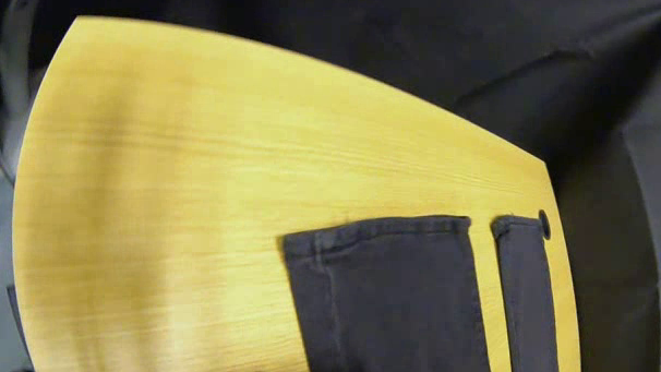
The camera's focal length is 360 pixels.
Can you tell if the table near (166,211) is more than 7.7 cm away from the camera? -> Yes
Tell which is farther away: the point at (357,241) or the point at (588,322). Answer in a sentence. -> The point at (588,322) is further.
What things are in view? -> A yellowish wooden tabletop with dark fabric, possibly trousers, lying on it, a small dark round spot near its edge, and dark material around it.
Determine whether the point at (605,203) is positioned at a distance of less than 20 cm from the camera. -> No
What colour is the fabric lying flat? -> Dark grey or black.
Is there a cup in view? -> No, there isn't.
